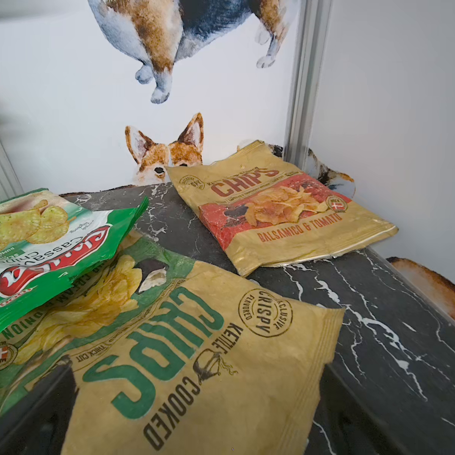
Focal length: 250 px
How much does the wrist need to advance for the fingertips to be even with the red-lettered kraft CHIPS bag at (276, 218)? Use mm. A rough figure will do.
About 245 millimetres, forward only.

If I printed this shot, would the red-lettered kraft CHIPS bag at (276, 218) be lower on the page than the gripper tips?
No.

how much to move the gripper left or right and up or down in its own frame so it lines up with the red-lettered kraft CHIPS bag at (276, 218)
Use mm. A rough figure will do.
The gripper should go 100 millimetres right and 49 millimetres down.

